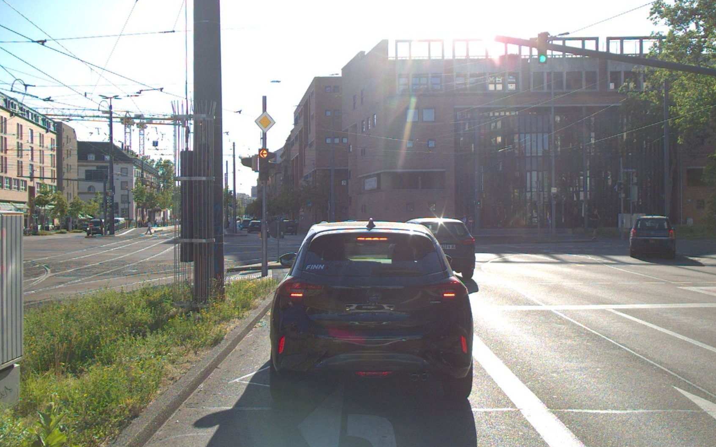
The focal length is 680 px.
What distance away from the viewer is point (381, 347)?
17.3 feet

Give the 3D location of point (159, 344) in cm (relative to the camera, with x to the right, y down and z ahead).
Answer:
(-207, 120, 723)

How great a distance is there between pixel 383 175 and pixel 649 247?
50.8 meters

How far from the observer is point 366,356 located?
16.7 ft

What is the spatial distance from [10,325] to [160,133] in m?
35.6

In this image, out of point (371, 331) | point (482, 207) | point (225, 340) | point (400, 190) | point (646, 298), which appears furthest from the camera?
point (400, 190)

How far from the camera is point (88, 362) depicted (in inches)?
270

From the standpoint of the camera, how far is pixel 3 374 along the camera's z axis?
4925 millimetres

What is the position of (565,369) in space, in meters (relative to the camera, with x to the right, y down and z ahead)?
(2.11, 1.41, 6.87)

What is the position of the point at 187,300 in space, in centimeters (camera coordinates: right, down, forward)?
(-268, 116, 1083)

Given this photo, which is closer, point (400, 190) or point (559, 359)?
point (559, 359)

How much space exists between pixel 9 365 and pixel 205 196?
18.2 ft

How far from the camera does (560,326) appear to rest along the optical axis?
31.2 ft

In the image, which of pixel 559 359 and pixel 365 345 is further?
pixel 559 359

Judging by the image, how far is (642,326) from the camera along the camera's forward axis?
31.7ft

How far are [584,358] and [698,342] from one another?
191 cm

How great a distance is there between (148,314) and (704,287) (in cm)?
1193

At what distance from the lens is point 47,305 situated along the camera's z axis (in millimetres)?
12614

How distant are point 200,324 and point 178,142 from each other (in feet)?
9.49

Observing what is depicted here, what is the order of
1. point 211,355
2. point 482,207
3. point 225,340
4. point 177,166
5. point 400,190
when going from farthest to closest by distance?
point 400,190 → point 482,207 → point 177,166 → point 225,340 → point 211,355

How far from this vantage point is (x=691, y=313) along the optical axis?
35.5 ft

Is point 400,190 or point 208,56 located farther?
point 400,190

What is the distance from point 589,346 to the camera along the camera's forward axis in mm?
8117
